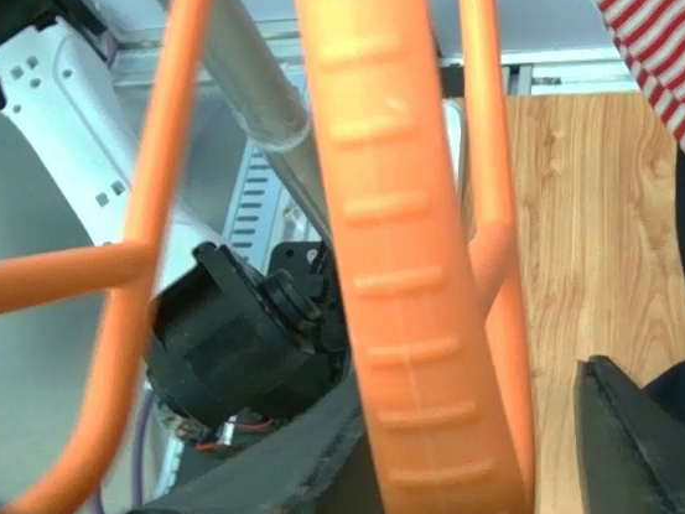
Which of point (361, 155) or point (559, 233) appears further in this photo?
point (559, 233)

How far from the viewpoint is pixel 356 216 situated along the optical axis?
0.244ft

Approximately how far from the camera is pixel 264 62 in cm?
27.6

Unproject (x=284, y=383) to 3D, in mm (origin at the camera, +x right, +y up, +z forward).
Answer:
(-31, -73, 472)

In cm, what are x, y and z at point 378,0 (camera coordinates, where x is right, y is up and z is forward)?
(0.3, 2.2, 7.1)

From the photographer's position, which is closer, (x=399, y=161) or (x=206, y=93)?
(x=399, y=161)

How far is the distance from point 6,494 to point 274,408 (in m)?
0.23

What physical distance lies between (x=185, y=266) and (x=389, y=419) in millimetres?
376

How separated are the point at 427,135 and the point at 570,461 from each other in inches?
16.98

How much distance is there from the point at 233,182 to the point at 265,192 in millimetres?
31

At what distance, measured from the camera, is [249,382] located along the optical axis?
428mm

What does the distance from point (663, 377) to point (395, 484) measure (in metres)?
0.41

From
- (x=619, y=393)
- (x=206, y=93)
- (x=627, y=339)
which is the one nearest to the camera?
(x=619, y=393)

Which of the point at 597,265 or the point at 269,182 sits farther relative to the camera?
the point at 269,182

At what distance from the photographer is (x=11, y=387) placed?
2.083ft

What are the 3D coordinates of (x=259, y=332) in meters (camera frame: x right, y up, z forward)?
(-0.040, -0.039, 0.420)

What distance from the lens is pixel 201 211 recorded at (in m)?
0.65

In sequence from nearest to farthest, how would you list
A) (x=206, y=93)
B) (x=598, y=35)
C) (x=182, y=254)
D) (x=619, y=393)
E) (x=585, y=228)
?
1. (x=619, y=393)
2. (x=182, y=254)
3. (x=585, y=228)
4. (x=598, y=35)
5. (x=206, y=93)

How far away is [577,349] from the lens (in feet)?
1.61

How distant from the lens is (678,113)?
1.142ft

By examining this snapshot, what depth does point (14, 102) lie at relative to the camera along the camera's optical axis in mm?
496

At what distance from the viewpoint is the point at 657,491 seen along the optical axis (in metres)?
0.07

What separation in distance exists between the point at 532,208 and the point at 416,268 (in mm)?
490
